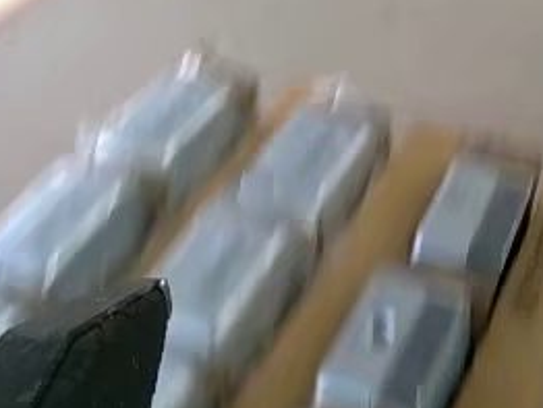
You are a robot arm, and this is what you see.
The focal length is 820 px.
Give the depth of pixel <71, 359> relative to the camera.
Looks like 0.075 m.
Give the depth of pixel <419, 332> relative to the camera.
Looks like 0.161 m.
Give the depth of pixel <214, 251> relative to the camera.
Looks like 0.187 m.
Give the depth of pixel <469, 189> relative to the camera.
Looks like 0.196 m.
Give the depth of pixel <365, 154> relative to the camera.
Looks like 0.213 m.
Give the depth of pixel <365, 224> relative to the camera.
Looks like 0.195 m.
